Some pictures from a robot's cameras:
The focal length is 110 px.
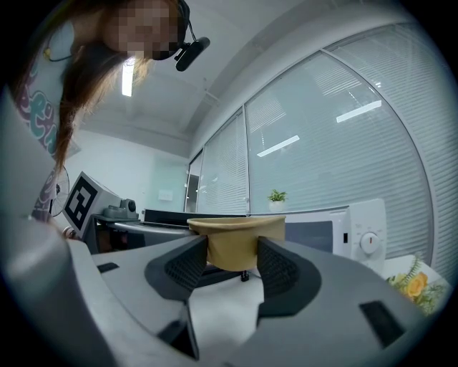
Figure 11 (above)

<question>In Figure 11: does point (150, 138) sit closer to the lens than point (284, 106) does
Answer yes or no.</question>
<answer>No</answer>
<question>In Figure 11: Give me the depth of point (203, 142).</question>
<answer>Approx. 1.99 m</answer>
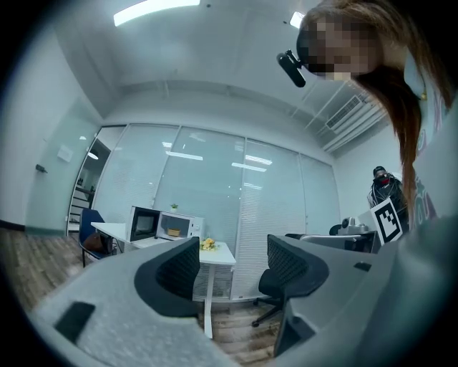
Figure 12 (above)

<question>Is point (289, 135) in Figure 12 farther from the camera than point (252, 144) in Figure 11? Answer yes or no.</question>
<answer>Yes</answer>
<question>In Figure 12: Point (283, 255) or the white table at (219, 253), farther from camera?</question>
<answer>The white table at (219, 253)</answer>
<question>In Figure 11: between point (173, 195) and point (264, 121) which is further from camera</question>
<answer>Point (173, 195)</answer>
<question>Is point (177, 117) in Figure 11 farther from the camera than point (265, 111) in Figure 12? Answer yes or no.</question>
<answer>Yes</answer>
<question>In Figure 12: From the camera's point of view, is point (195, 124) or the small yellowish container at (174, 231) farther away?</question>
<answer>Point (195, 124)</answer>
